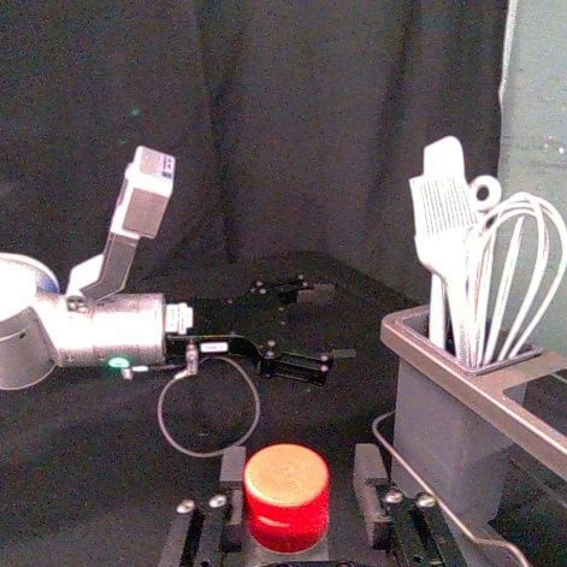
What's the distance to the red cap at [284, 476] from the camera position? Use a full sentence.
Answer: The distance between the lens and the red cap at [284, 476] is 14.0 centimetres.
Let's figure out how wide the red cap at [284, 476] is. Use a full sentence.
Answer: The real width of the red cap at [284, 476] is roughly 2.3 centimetres.
